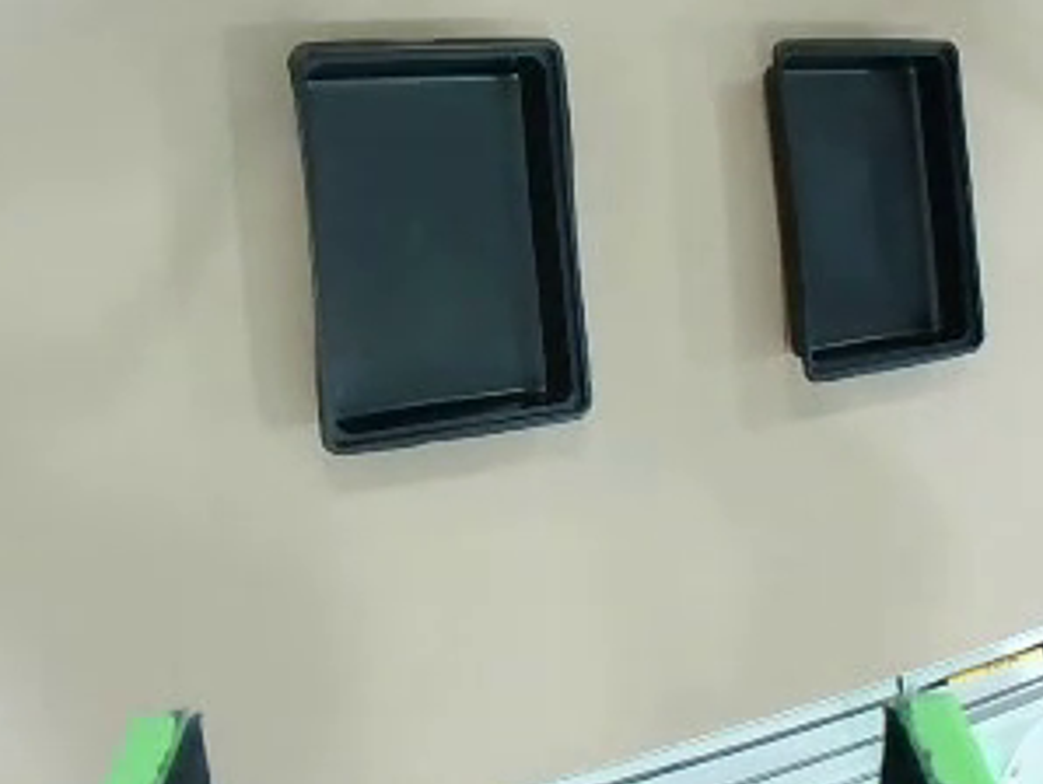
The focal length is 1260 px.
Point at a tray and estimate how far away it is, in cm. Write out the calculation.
Location: (449, 309)
Endpoints: (425, 45), (457, 436)
Apparent size = √((457 − 425)² + (436 − 45)²) = 392 px
Real size ≈ 18.8 cm
Distance from the camera = focal length × real size ÷ apparent size = 1260 × 18.8 ÷ 392 = 60.4 cm
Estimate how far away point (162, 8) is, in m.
0.559
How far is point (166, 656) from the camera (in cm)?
57.7
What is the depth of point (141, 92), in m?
0.557
